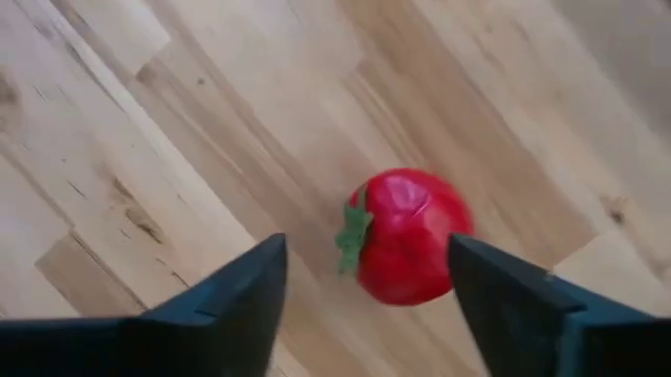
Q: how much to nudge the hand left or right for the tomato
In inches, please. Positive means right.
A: +0.7
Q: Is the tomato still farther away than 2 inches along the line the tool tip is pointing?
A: no
